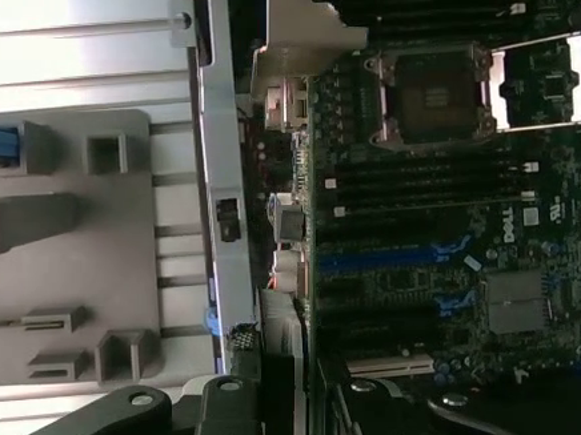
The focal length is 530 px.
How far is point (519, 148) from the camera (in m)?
0.393
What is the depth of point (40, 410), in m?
0.412
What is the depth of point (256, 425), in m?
0.092
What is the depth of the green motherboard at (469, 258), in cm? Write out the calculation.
Real span ≈ 26.4 cm
Edges: (449, 33), (480, 382)
Apparent span = √((480 - 449)² + (382 - 33)²) = 350 px
Distance from the camera = focal length × real span / apparent span = 530 × 26.4 / 350 = 40.0 cm
